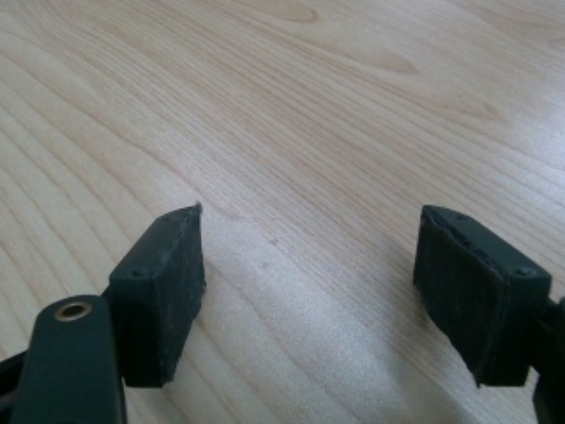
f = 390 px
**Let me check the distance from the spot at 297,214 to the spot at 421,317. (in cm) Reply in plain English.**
The vector from the spot at 297,214 to the spot at 421,317 has a length of 4.5 centimeters.

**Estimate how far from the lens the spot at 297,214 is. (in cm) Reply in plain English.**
Looking through the camera, the spot at 297,214 is about 11.9 centimeters away.

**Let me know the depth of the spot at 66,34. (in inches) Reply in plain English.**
In this image, the depth of the spot at 66,34 is roughly 6.4 inches.

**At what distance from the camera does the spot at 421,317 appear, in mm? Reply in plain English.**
The estimated depth of the spot at 421,317 from the camera is 103 millimeters.

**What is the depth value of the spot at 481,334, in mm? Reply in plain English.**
Looking through the camera, the spot at 481,334 is about 69 millimeters away.

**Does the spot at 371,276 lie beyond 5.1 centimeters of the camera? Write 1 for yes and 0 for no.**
1

